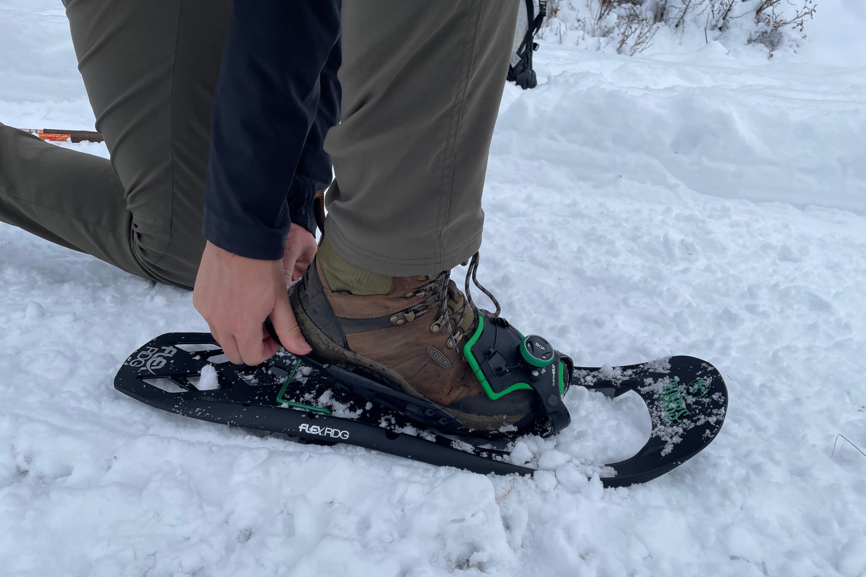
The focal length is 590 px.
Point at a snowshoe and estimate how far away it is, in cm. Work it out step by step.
Position in the image: (413, 418)
Edge pixels: (114, 384), (721, 414)
Span in pixels = √((721 - 114)² + (414 - 384)²) = 608 px
Physical span ≈ 60.6 cm
Depth = focal length × physical span / span in pixels = 590 × 60.6 / 608 = 58.8 cm
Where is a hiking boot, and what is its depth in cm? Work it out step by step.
Position in the image: (402, 338)
Edge pixels: (303, 277), (535, 419)
Span in pixels = √((535 - 303)² + (419 - 277)²) = 272 px
Physical span ≈ 25.9 cm
Depth = focal length × physical span / span in pixels = 590 × 25.9 / 272 = 56.2 cm
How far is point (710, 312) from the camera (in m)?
0.77
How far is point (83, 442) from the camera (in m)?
0.52
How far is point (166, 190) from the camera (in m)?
0.69
